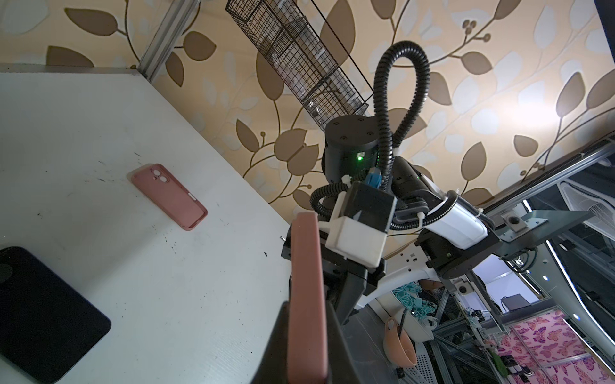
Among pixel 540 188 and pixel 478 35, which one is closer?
pixel 478 35

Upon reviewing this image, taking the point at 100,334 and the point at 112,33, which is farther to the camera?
the point at 112,33

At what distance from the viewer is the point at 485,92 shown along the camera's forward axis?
587 millimetres

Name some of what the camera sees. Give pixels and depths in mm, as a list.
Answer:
- empty pink case (170, 196): 457 mm
- pink phone case (306, 299): 68 mm

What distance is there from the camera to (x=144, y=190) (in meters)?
0.422

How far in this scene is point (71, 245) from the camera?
30.1 cm

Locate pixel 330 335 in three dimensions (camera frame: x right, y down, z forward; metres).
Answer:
(0.008, 0.044, 0.071)

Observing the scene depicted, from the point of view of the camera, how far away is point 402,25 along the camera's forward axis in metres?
0.548

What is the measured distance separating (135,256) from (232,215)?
0.239m

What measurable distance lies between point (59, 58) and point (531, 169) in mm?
1237

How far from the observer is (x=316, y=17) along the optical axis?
1.818 feet

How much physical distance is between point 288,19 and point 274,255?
0.584 m

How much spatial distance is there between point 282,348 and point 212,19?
772mm

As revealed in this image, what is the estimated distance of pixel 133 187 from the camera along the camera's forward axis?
415 mm

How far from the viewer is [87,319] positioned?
26.9cm

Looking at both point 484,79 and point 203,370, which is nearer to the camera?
point 203,370

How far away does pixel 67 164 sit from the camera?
1.154 ft

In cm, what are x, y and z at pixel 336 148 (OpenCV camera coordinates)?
(2.9, -4.1, 21.3)
